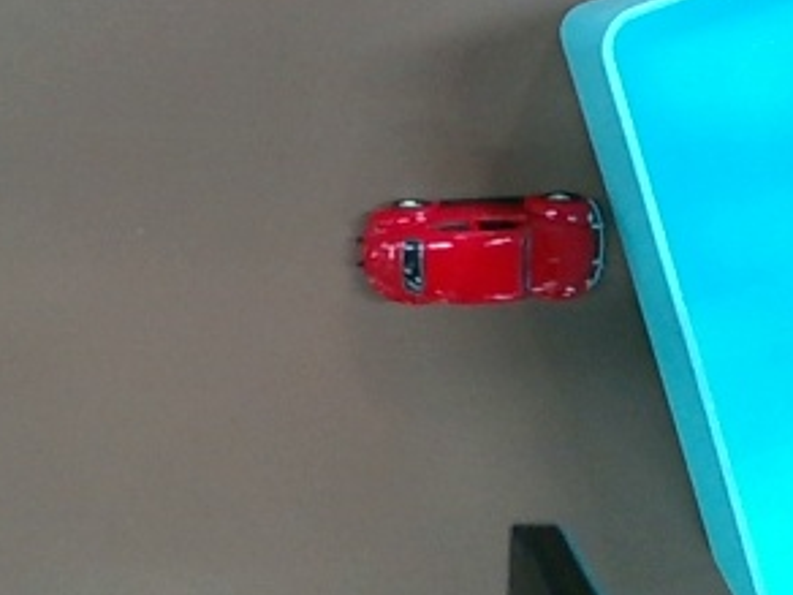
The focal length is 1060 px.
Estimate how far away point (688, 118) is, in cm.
47.9
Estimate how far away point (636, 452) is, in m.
0.521
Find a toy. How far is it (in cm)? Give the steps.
Location: (479, 248)
Endpoints: (362, 257), (603, 245)
Apparent size = sqrt((603 - 362)**2 + (257 - 245)**2) = 241 px
Real size ~ 10.9 cm
Distance from the camera = focal length * real size / apparent size = 1060 * 10.9 / 241 = 47.9 cm
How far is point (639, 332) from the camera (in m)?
0.507
